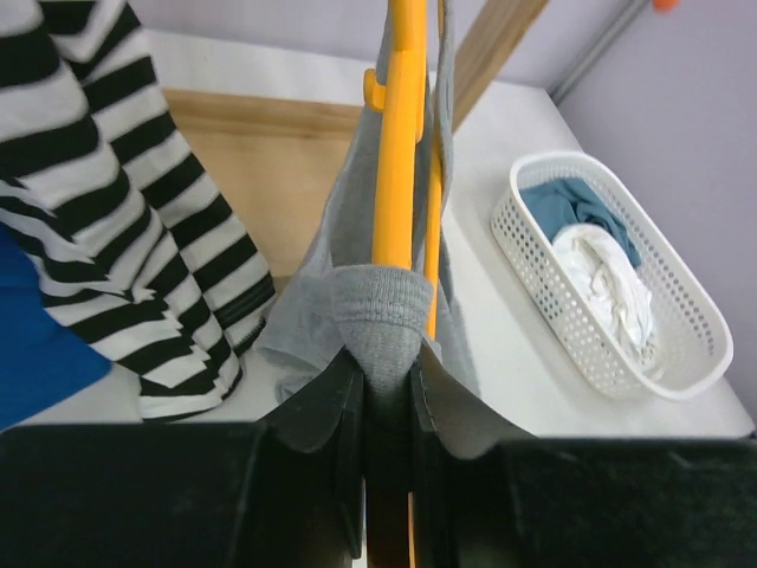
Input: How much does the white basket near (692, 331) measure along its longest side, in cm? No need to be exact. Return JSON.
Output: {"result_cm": 35}
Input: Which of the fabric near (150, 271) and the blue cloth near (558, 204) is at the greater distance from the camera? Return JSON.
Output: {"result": "blue cloth"}
